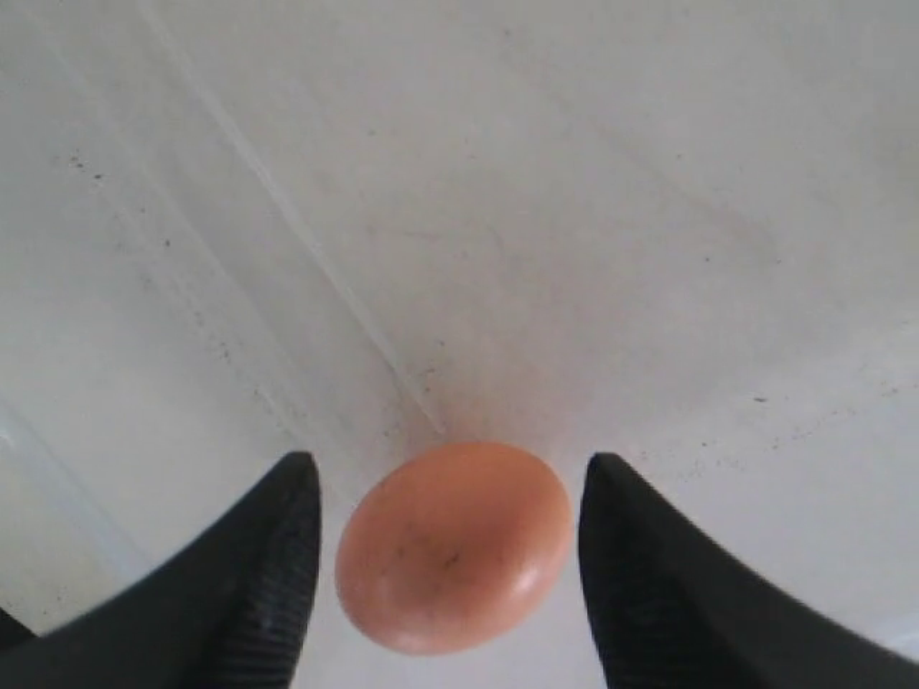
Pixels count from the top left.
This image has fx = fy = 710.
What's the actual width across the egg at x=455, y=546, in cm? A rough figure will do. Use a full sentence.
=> The true width of the egg at x=455, y=546 is 5cm.
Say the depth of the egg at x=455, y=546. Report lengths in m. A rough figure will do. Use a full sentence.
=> The depth of the egg at x=455, y=546 is 0.14m.
